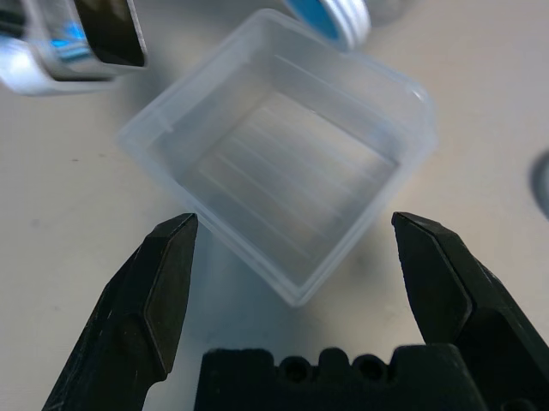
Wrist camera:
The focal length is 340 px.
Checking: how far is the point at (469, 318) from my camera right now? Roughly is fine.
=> Approx. 8cm
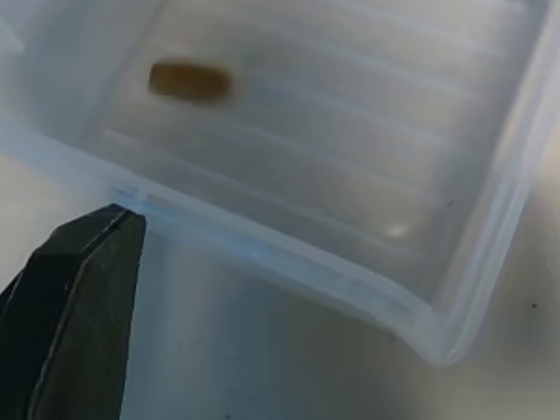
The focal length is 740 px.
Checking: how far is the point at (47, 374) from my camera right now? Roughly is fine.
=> Approx. 8cm
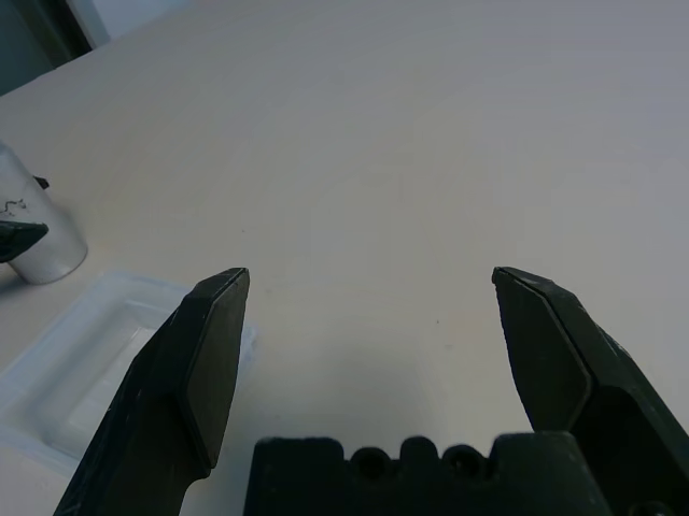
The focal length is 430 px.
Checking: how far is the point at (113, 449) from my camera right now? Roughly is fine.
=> Approx. 7cm
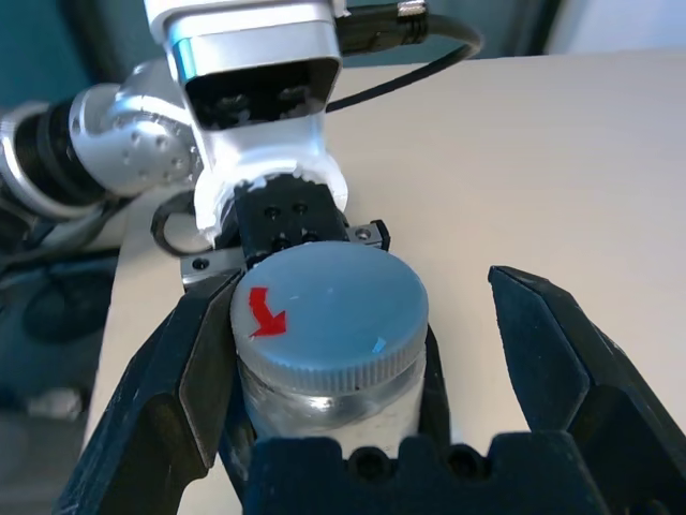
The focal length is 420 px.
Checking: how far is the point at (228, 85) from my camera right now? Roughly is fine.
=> Approx. 12cm
